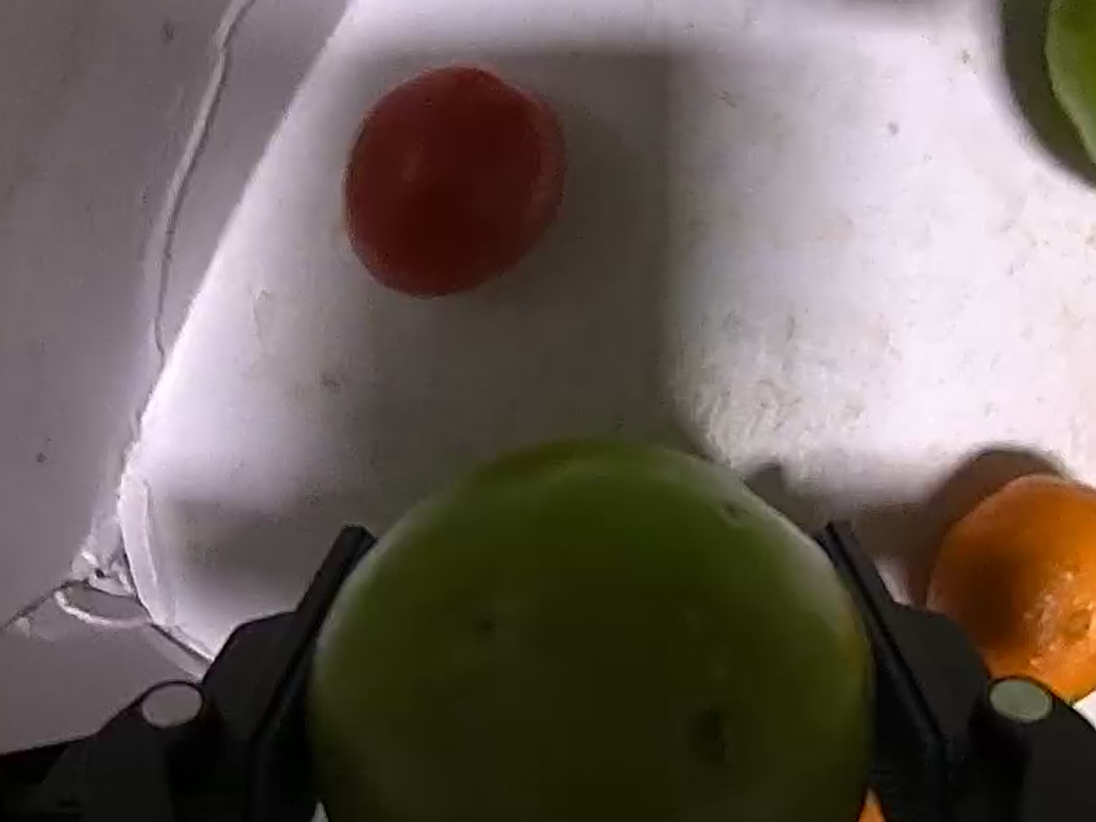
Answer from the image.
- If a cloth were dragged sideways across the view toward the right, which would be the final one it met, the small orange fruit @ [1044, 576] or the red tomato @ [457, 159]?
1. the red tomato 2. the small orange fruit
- 2
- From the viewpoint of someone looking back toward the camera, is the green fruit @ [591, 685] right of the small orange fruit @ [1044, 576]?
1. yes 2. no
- 1
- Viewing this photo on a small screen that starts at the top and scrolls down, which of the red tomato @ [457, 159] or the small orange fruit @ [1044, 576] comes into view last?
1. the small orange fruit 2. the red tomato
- 1
